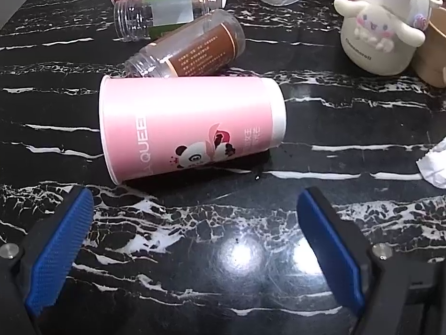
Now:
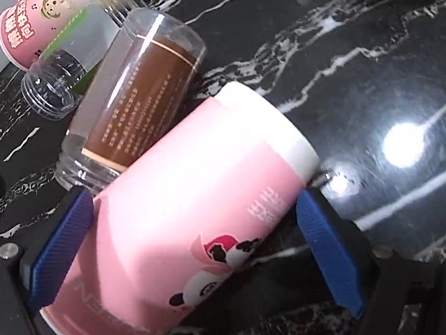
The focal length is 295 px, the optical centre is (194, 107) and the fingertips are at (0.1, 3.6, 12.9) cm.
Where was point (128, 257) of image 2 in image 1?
[170, 114]
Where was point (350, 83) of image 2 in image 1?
[307, 110]
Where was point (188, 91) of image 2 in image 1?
[219, 71]
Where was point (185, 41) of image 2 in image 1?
[239, 43]
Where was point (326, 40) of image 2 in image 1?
[306, 86]
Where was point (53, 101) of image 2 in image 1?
[130, 27]
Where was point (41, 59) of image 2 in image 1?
[133, 0]
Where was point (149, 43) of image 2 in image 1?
[225, 30]
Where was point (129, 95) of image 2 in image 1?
[204, 48]
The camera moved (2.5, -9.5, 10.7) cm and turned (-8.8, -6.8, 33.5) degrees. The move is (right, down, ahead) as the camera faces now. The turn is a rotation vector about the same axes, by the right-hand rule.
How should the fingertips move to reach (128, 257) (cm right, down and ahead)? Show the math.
Match in image 1: (170, 114)
Lens distortion: too large to triangulate
Depth by eye ≈ 10.1 cm
Right of the camera ≈ -2.6 cm
Down from the camera ≈ 5.8 cm
Offset = (right, down, depth) − fingertips = (-2.6, 5.8, 10.1) − (0.1, 3.6, 12.9) = (-2.7, 2.2, -2.8) cm
Would closing now pinch that exact spot? maybe
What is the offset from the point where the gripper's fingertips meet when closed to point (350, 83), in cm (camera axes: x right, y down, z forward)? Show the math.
Match in image 1: (307, 110)
Lens distortion: large, but it has little effect on this depth
Without the rotation = (307, 110) rotated by (8.8, 6.8, -33.5) degrees = (319, -13)
Disparity in y = -13 − 83 = -96 px
Pixels from centre = -13 − 107 = -120 px
Depth = (focal length × move down − pixels from centre × move ahead) / disparity = (295 × (-9.5) − (-120) × 10.7) / (-96) = (-2802.5 − (-1284)) / (-96) = -1518.5 / (-96) = 15.8 cm
Right of the camera ≈ 9.3 cm
Down from the camera ≈ -1.4 cm
Offset = (right, down, depth) − fingertips = (9.3, -1.4, 15.8) − (0.1, 3.6, 12.9) = (9.2, -5.0, 2.9) cm
Would closing now pinch that exact spot? no
